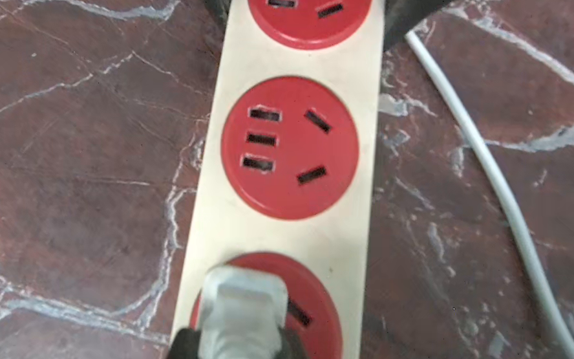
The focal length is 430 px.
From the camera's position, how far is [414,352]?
147mm

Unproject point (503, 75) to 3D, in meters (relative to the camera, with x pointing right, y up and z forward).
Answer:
(0.076, 0.036, 0.161)

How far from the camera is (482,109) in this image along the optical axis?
0.520ft

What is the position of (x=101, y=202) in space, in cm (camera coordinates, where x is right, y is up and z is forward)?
(-6.3, -0.7, 14.4)

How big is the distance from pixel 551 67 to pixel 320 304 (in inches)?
4.71

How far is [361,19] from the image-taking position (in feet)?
0.394

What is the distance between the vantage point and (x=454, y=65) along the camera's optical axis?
160 millimetres

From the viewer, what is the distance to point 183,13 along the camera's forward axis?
154 millimetres

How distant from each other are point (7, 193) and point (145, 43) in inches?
2.68

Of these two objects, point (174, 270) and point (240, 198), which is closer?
point (240, 198)

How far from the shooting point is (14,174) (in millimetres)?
143

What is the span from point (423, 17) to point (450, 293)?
8.0cm

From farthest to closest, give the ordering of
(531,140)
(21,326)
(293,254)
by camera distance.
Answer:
(531,140), (21,326), (293,254)

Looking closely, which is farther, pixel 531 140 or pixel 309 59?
pixel 531 140

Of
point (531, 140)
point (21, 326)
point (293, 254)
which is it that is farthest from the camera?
point (531, 140)

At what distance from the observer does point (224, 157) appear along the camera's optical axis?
0.113 m

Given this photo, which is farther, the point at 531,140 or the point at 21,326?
the point at 531,140

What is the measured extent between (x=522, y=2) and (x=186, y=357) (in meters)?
0.162

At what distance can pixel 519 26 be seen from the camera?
0.164 m

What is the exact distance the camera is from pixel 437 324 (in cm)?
14.8

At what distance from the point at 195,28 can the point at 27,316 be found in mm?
106

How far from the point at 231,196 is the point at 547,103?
0.118 m

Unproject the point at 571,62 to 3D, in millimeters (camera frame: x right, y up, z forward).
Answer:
(100, 40, 163)
